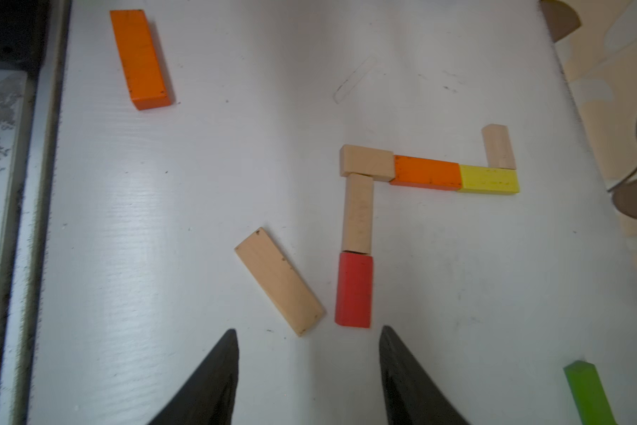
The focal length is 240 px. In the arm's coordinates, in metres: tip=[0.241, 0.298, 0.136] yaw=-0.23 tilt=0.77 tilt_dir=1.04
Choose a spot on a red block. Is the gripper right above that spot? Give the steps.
Red block: at (355, 267)
Going straight down, the gripper lands at: (263, 308)
Gap right in the picture ≈ 0.084 m
Gap up in the picture ≈ 0.034 m
Picture right, in the arm's axes = (cos(yaw), sin(yaw)) = (cos(-0.23), sin(-0.23)) = (0.974, -0.228)
Picture up, in the arm's axes = (-sin(yaw), cos(yaw)) = (0.228, 0.974)
Move = gap right · picture right + gap up · picture up = 0.084 · (0.974, -0.228) + 0.034 · (0.228, 0.974) = (0.090, 0.014) m
Target = tip + move = (0.241, 0.298) + (0.090, 0.014) = (0.331, 0.312) m
Length of the move = √(0.090² + 0.014²) = 0.091 m
Lined up (within 0.02 m)? 0.091 ≥ 0.02, so no
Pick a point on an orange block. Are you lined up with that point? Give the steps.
Orange block: at (141, 68)
Going straight down, the gripper lands at: (263, 308)
Gap right in the picture ≈ -0.125 m
Gap up in the picture ≈ 0.197 m
Picture right, in the arm's axes = (cos(yaw), sin(yaw)) = (cos(-0.23), sin(-0.23)) = (0.974, -0.228)
Picture up, in the arm's axes = (-sin(yaw), cos(yaw)) = (0.228, 0.974)
Move = gap right · picture right + gap up · picture up = -0.125 · (0.974, -0.228) + 0.197 · (0.228, 0.974) = (-0.077, 0.220) m
Target = tip + move = (0.241, 0.298) + (-0.077, 0.220) = (0.164, 0.518) m
Length of the move = √((-0.077)² + 0.220²) = 0.233 m
Lined up (within 0.02 m)? 0.233 ≥ 0.02, so no
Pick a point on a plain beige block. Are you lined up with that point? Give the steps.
Plain beige block: at (367, 161)
Going straight down, the gripper lands at: (263, 308)
Gap right in the picture ≈ 0.103 m
Gap up in the picture ≈ 0.139 m
Picture right, in the arm's axes = (cos(yaw), sin(yaw)) = (cos(-0.23), sin(-0.23)) = (0.974, -0.228)
Picture up, in the arm's axes = (-sin(yaw), cos(yaw)) = (0.228, 0.974)
Move = gap right · picture right + gap up · picture up = 0.103 · (0.974, -0.228) + 0.139 · (0.228, 0.974) = (0.132, 0.112) m
Target = tip + move = (0.241, 0.298) + (0.132, 0.112) = (0.373, 0.410) m
Length of the move = √(0.132² + 0.112²) = 0.173 m
Lined up (within 0.02 m)? 0.173 ≥ 0.02, so no
